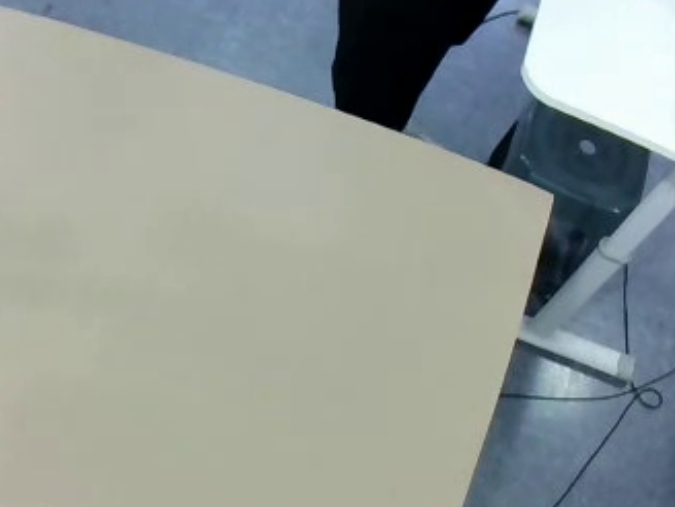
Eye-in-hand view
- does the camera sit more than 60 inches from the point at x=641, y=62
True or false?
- False.
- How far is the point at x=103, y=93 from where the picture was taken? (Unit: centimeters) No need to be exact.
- Roughly 81 centimeters.
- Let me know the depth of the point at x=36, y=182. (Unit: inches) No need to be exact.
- Roughly 30 inches.
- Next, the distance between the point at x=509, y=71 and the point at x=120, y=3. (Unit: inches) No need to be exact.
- Roughly 44 inches.
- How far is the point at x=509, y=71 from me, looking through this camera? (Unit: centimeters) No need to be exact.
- Roughly 204 centimeters.
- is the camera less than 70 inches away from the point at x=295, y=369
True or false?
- True.
